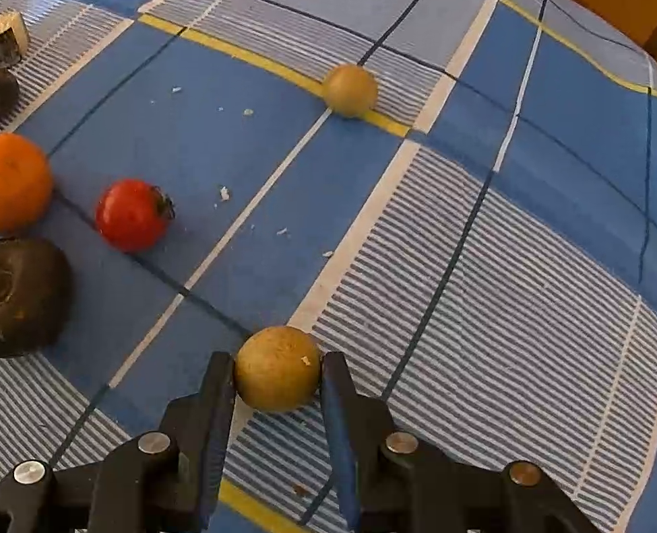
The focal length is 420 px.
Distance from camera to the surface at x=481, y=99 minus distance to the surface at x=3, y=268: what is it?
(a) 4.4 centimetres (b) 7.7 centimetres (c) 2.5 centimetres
b
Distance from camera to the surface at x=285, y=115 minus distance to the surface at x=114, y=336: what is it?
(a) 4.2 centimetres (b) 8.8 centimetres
a
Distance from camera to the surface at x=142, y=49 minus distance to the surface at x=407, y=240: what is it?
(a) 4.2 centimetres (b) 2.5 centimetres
b
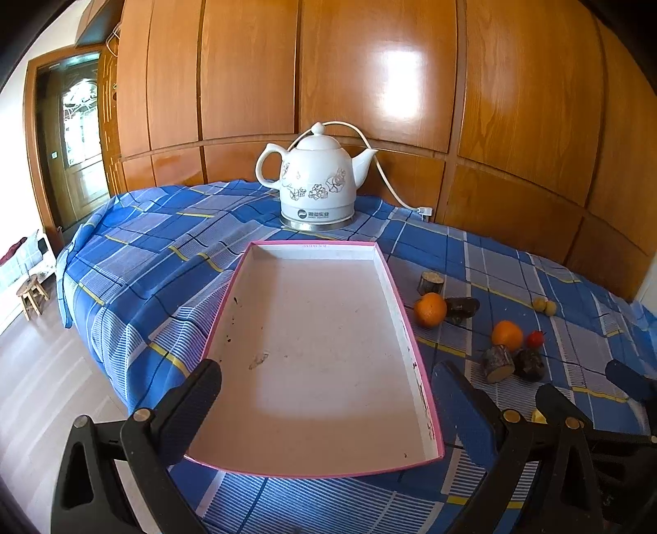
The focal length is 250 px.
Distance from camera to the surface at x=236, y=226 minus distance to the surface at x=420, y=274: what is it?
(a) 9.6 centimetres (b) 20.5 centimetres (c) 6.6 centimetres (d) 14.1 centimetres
a
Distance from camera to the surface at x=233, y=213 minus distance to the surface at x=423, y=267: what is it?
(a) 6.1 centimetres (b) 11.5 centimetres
b
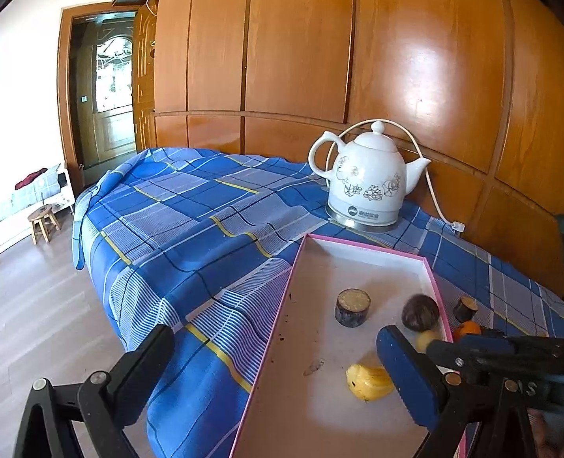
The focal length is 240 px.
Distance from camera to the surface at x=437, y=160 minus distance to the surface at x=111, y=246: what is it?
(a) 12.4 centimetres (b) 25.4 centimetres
a
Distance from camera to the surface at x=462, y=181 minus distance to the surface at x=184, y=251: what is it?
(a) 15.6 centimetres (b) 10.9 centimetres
b
